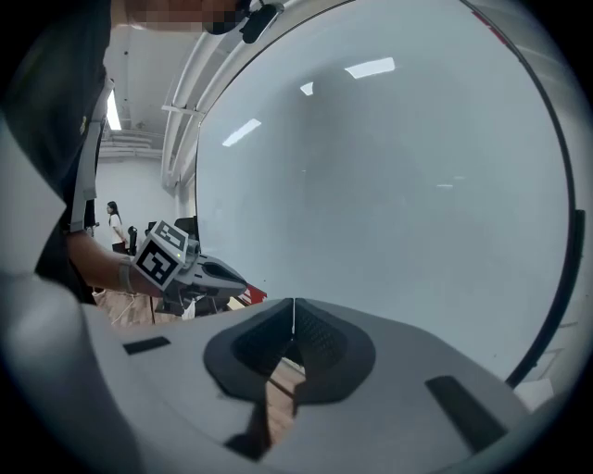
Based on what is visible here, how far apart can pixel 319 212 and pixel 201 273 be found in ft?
0.732

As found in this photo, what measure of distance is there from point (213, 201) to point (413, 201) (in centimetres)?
61.3

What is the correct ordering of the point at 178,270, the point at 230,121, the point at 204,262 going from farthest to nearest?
the point at 230,121, the point at 204,262, the point at 178,270

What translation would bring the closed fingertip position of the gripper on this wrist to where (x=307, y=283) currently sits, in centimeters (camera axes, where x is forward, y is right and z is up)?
(15.6, 2.7, -4.4)

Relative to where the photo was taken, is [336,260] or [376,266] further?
[336,260]

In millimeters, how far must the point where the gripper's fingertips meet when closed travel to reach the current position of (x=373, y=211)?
157

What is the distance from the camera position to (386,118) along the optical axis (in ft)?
0.464

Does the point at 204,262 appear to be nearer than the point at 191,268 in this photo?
No

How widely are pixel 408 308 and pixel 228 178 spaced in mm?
543

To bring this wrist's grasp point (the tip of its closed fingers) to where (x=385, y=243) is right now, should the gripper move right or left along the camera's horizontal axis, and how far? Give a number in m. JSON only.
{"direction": "right", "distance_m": 0.128}

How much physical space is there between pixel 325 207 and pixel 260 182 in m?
0.178

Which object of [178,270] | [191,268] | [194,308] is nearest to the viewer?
[178,270]

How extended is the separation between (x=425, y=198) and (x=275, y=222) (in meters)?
0.261

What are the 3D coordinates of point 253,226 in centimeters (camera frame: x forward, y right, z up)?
(34.9, -11.1, 1.9)

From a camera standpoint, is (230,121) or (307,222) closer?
(307,222)

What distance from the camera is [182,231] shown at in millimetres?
212

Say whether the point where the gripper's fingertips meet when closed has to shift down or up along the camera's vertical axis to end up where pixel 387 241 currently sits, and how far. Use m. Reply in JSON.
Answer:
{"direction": "up", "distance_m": 0.043}

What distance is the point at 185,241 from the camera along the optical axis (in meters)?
0.199

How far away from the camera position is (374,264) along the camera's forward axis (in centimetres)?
18.3

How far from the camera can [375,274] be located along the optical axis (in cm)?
18.3

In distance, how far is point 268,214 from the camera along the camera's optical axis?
1.011 ft

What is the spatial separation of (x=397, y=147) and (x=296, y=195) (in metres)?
0.178

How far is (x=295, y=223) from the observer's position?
0.264m

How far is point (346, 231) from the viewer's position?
204mm

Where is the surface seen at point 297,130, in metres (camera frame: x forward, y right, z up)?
(0.232, 0.002, 0.198)

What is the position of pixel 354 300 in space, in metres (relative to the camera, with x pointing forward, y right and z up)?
(0.206, 0.094, -0.109)

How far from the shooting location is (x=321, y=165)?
216 millimetres
